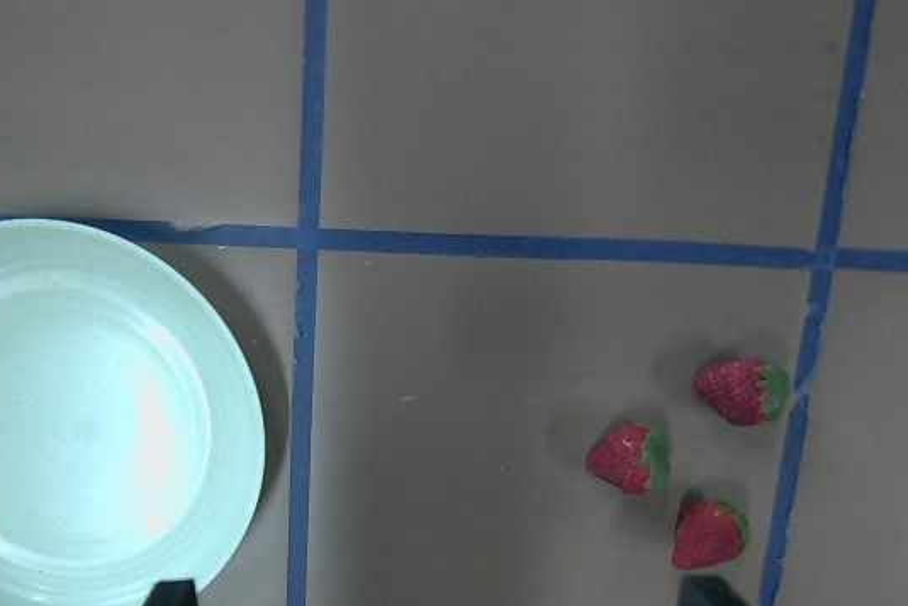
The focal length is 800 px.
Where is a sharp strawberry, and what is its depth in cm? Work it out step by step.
Position in the image: (713, 530)
Edge pixels: (676, 535), (749, 535)
Apparent span = 749 - 676 = 73 px
Actual span ≈ 3.2 cm
Depth = focal length · actual span / apparent span = 800 · 3.2 / 73 = 35.1 cm
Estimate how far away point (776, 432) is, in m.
0.38
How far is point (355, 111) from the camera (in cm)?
35.5
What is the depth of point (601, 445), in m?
0.38
